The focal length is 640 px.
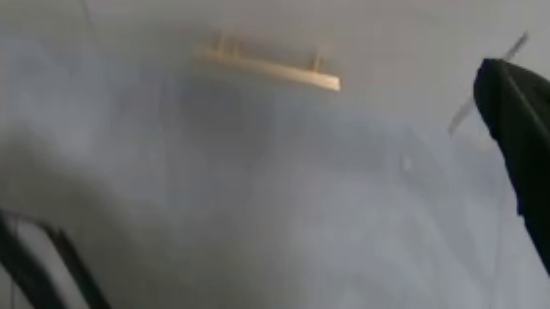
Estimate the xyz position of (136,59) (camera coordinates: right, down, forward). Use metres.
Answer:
(-0.180, -0.123, 0.805)

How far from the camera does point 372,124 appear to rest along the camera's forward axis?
81.0 cm

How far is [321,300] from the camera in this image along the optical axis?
745mm

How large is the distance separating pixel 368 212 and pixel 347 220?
27 mm

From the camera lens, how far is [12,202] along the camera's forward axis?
0.760 metres

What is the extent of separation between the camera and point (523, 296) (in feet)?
2.486

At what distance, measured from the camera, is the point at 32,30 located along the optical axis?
805 mm

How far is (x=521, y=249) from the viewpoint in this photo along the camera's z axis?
2.544 ft

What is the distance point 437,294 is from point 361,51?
11.28 inches

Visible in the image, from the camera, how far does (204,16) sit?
66.1cm

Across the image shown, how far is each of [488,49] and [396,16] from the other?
92 millimetres

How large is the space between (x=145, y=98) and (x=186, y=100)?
0.173ft

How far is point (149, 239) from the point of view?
0.754m

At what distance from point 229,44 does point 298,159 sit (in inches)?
6.70

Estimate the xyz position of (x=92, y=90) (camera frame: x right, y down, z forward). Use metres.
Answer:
(-0.236, -0.082, 0.801)

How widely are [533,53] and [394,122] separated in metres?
0.238

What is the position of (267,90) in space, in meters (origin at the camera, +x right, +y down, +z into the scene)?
(-0.013, -0.082, 0.816)

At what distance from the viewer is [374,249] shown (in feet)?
2.508
